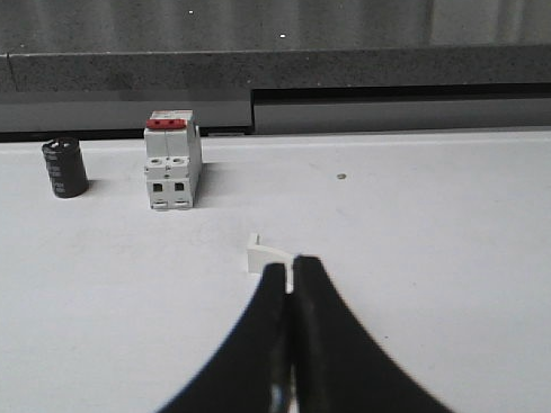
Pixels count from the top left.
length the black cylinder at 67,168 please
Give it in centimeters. 5.4 centimeters.
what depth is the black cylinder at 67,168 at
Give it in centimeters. 47.5 centimeters.
